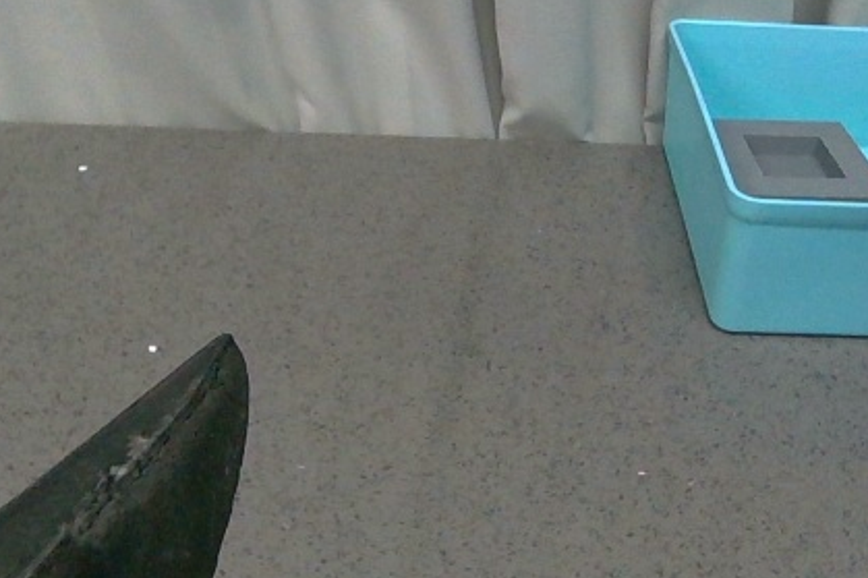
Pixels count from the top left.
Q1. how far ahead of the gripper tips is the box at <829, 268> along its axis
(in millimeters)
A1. 295 mm

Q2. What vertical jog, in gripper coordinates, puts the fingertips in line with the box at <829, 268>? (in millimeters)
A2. down 190 mm

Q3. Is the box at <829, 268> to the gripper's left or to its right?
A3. right

